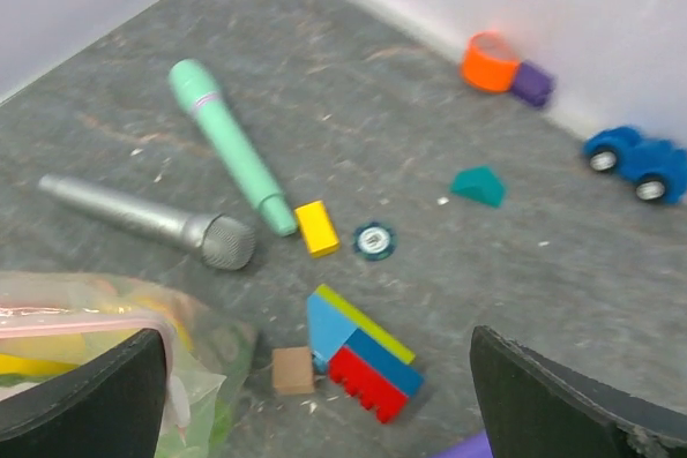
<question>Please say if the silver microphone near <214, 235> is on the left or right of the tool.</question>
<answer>Easy: left.</answer>
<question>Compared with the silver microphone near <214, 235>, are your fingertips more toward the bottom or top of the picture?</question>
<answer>The fingertips are nearer the bottom of the picture than the silver microphone near <214, 235>.</answer>
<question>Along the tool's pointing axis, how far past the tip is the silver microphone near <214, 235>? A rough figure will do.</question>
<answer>21 centimeters more.</answer>
